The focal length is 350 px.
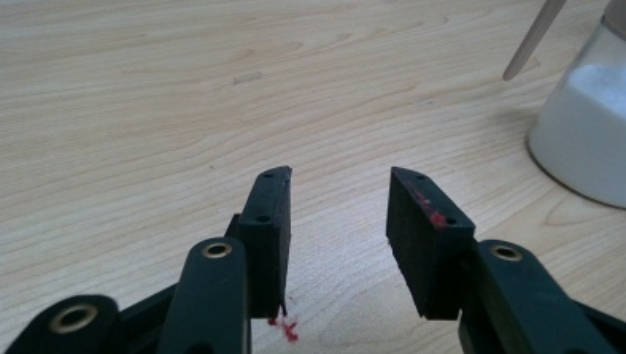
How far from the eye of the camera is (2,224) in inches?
5.97

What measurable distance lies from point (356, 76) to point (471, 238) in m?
0.207

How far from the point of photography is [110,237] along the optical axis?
151 millimetres

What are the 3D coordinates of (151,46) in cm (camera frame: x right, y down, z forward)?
(-13.0, -10.5, 27.3)

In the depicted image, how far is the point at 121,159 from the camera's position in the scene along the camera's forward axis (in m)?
0.185

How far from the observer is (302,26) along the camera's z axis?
0.316 metres

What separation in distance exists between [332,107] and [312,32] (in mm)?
115

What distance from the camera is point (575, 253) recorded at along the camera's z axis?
0.161 m

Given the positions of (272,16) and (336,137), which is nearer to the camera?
(336,137)

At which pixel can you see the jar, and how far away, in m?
(598, 137), 0.168 m

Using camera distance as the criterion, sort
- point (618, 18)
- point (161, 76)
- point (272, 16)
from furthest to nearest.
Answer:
point (272, 16)
point (161, 76)
point (618, 18)

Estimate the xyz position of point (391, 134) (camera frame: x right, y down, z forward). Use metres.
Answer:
(0.049, -0.027, 0.215)

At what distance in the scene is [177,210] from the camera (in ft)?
0.538

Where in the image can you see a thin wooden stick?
(536, 32)

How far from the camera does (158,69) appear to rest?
250mm

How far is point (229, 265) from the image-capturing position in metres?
0.064

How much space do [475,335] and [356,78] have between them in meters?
0.219

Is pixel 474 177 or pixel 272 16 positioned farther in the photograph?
pixel 272 16

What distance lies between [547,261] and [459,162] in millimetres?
67
